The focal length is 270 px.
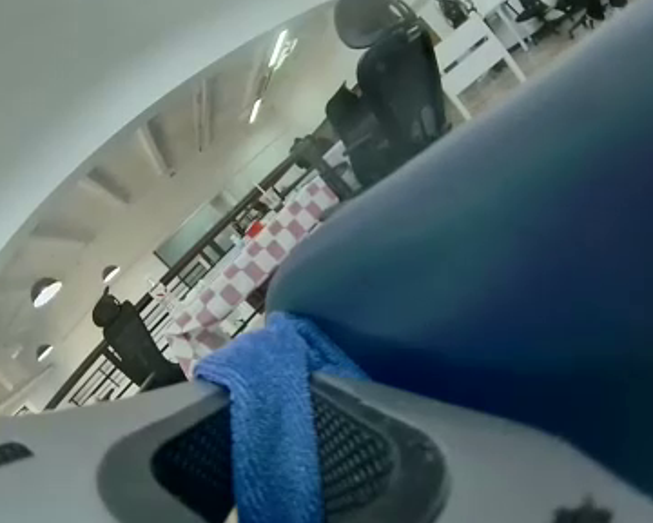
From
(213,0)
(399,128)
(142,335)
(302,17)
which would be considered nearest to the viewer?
(399,128)

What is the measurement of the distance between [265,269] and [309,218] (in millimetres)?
319

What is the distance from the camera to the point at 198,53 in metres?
1.983

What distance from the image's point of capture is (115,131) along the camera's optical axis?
5.587 ft

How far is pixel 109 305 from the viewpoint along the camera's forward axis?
135.2 centimetres

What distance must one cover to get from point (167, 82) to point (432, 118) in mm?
2306

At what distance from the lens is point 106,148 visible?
5.676 feet

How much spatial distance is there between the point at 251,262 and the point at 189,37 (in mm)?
2517

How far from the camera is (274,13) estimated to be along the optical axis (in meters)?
2.277

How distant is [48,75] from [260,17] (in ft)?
7.386

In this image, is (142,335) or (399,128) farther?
(142,335)

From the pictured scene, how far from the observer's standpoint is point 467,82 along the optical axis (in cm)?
105.4

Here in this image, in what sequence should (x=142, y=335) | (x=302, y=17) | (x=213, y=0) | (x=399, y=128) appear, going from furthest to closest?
(x=302, y=17)
(x=213, y=0)
(x=142, y=335)
(x=399, y=128)

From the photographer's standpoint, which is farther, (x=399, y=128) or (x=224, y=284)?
(x=224, y=284)

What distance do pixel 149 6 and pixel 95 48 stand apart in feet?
2.429

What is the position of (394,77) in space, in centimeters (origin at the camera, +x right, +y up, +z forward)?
(20.9, 51.6, 67.7)

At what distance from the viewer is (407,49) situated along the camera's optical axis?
2.259 feet

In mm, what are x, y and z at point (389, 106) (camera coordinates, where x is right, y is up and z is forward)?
(179, 412, 668)

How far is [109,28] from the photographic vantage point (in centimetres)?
157.1

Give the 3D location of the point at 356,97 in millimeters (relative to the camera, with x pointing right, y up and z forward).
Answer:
(232, 1110, 1678)

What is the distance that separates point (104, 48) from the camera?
1.583 metres

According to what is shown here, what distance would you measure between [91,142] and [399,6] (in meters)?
2.398
